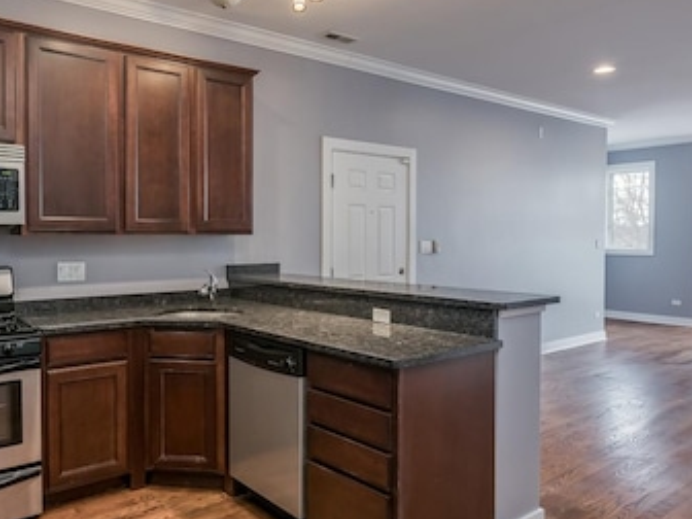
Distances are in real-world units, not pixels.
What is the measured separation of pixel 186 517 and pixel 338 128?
3.06 metres

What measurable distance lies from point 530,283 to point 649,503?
12.2 ft

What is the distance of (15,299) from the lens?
3.21 m

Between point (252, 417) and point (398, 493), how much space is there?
954 millimetres

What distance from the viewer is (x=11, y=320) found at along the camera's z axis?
289cm

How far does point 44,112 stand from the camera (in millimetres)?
3005

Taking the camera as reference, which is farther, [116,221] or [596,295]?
[596,295]

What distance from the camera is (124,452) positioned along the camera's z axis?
309 centimetres

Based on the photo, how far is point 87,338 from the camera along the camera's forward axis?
2.93m

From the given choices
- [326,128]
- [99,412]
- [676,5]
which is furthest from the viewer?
[326,128]

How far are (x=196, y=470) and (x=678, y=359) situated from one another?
5.61 metres

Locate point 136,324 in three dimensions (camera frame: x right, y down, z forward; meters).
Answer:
(-1.11, 0.34, 3.09)

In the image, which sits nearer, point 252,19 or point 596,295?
point 252,19

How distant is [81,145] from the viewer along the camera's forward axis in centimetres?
314

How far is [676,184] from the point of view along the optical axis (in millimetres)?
9129

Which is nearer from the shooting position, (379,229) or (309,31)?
(309,31)

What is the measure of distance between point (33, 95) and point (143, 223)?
89cm

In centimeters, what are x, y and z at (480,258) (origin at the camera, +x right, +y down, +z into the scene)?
(131, -2, 616)

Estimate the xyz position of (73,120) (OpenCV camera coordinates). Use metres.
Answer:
(-1.47, -0.75, 3.11)

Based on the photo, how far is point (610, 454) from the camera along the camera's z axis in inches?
155

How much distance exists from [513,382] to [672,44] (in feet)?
11.2

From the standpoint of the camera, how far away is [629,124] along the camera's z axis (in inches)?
317

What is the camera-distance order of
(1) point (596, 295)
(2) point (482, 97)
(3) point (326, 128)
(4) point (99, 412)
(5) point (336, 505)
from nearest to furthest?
1. (5) point (336, 505)
2. (4) point (99, 412)
3. (3) point (326, 128)
4. (2) point (482, 97)
5. (1) point (596, 295)
